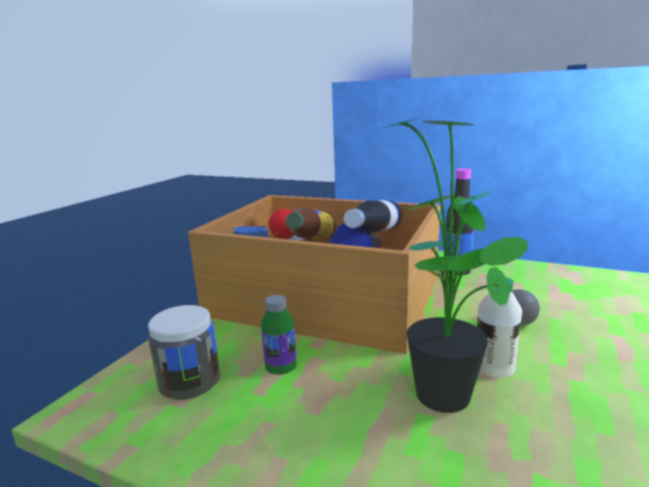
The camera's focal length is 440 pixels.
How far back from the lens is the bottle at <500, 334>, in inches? 24.1 in.
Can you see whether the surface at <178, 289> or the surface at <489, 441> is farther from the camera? The surface at <178, 289> lies farther out.
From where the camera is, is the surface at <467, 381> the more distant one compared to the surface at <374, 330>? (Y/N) N
